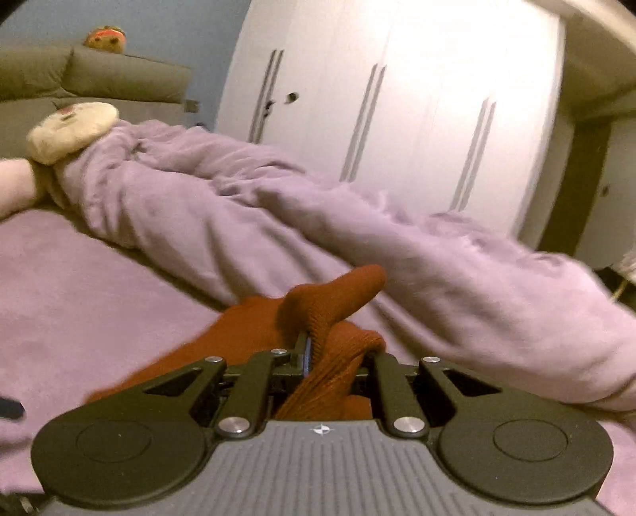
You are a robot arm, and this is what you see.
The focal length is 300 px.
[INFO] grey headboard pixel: (119,75)
